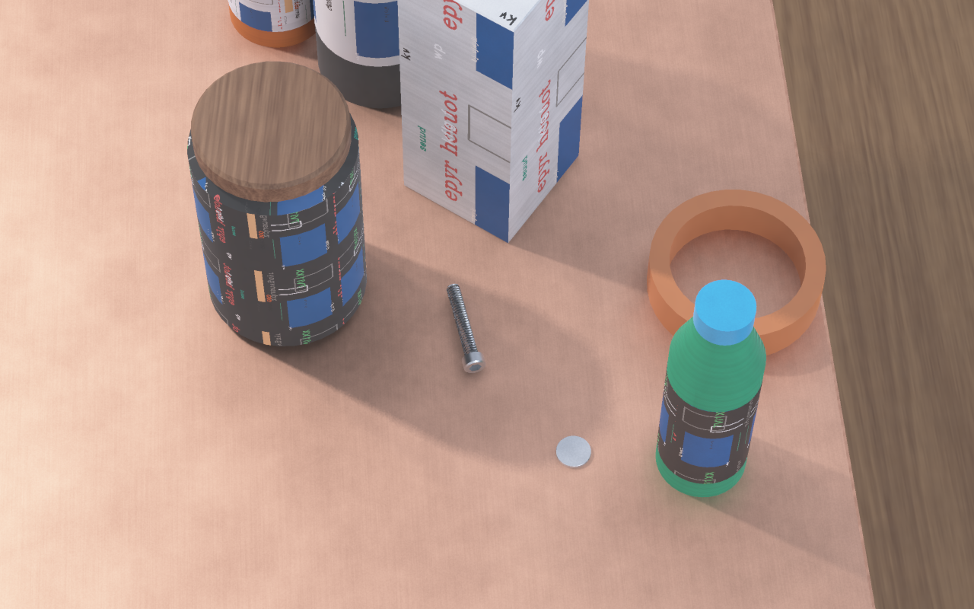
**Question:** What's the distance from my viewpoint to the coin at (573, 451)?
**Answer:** Approximately 1.34 meters.

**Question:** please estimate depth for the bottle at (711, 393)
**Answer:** Approximately 1.24 meters.

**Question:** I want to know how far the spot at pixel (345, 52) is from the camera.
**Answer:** Approximately 1.43 meters.

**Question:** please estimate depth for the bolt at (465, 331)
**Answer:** Approximately 1.38 meters.

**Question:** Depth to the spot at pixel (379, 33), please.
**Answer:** Approximately 1.41 meters.

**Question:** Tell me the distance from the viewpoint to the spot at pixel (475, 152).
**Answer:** Approximately 1.37 meters.

